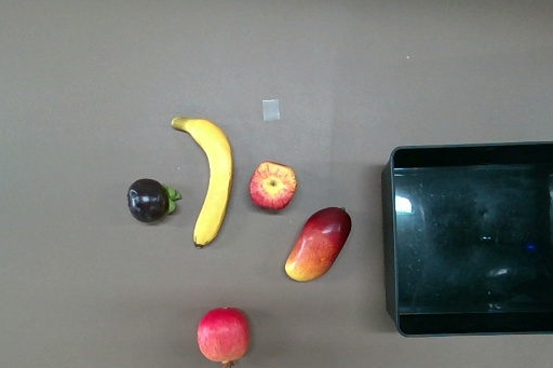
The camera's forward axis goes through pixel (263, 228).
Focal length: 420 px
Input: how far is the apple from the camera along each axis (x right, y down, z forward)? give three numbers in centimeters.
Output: (1.2, -5.8, 56.7)
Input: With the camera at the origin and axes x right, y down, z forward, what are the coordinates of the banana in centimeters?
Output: (-7.3, -6.7, 59.3)
